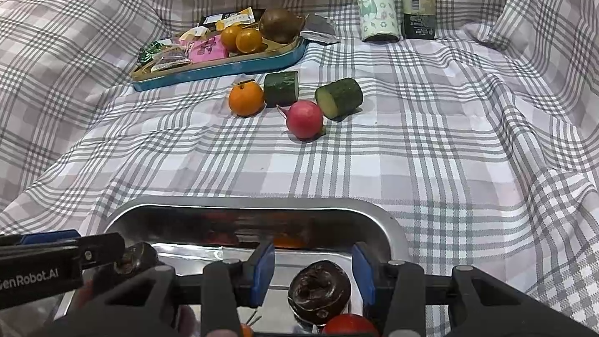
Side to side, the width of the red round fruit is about 1.4 inches.
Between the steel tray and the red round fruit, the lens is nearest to the steel tray.
